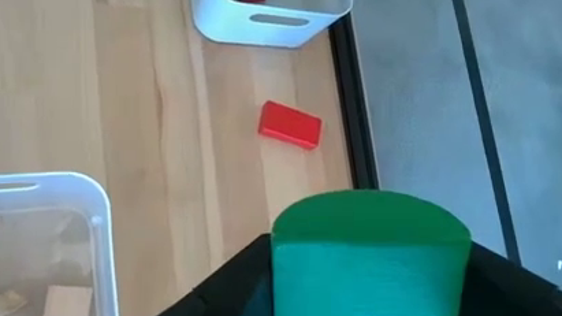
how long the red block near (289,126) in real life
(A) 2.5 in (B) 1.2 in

A

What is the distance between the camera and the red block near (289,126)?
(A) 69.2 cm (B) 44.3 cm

B

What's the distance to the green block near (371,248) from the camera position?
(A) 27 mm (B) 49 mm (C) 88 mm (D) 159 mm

C

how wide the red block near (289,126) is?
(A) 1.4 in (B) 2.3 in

A

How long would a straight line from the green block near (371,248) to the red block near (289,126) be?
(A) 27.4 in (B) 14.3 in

B

